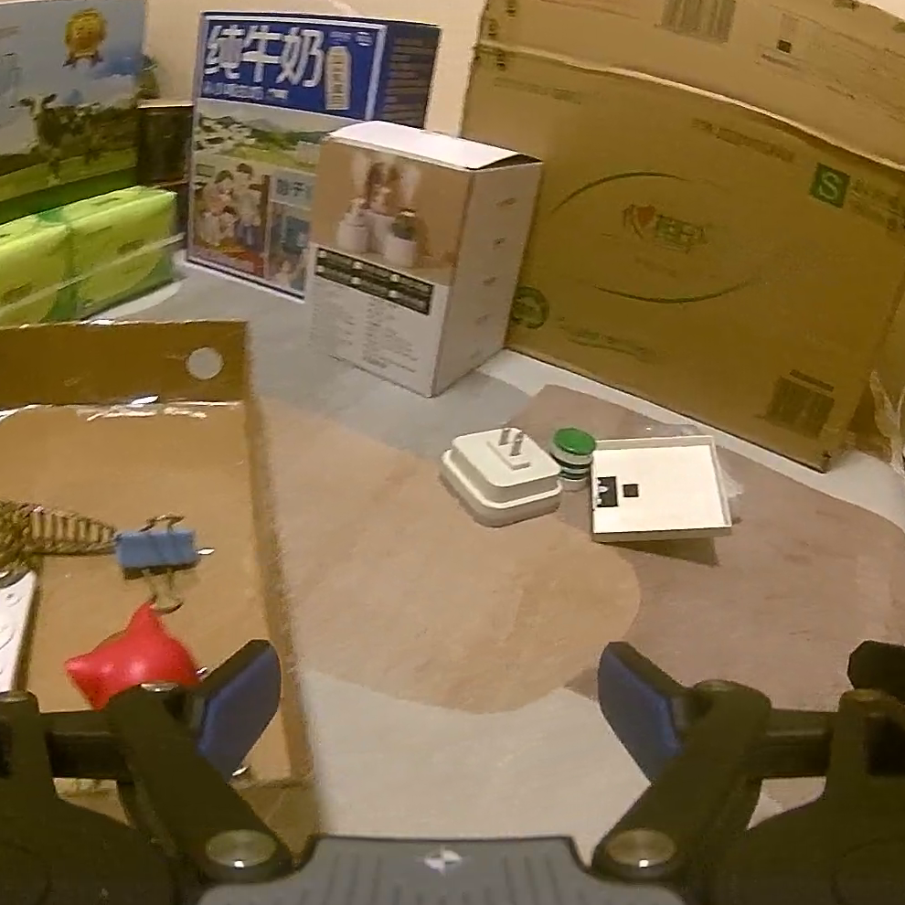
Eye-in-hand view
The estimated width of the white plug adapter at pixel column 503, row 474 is 2.8 in.
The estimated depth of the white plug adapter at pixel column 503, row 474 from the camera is 16.1 in.
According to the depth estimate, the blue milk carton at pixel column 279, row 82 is 20.6 in from the camera.
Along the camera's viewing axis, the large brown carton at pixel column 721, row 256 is 19.3 in out.
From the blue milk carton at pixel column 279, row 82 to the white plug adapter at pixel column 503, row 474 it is 16.4 in.
